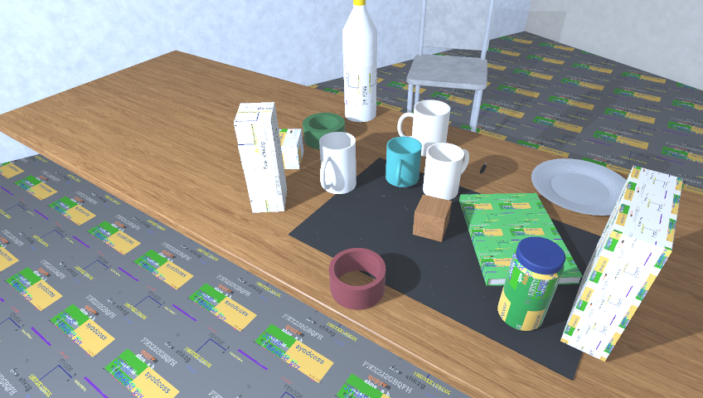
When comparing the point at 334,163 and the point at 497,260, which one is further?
the point at 334,163

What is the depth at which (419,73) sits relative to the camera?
8.176 feet

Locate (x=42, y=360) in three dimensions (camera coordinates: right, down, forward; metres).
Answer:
(-1.146, 0.598, 1.614)

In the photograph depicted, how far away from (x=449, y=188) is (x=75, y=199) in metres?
2.269

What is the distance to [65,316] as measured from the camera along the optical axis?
5.804 feet

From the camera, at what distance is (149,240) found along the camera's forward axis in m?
2.115

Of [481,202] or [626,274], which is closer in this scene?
[626,274]

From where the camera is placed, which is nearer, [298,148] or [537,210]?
[537,210]

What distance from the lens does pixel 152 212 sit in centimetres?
92.3

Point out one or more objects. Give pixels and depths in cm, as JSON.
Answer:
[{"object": "mug", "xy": [403, 162], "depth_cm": 91.7}, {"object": "box", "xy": [624, 261], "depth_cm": 52.1}]

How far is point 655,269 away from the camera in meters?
0.504

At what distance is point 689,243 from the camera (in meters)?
0.805

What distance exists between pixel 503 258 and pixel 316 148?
538mm

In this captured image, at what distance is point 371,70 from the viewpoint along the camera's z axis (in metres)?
1.121

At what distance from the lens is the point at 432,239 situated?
0.823 meters

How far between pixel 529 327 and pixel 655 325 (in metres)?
0.202

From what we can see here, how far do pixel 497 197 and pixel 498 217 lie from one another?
6.4cm

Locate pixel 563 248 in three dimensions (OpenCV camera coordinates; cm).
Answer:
(37.7, 8.8, 77.3)
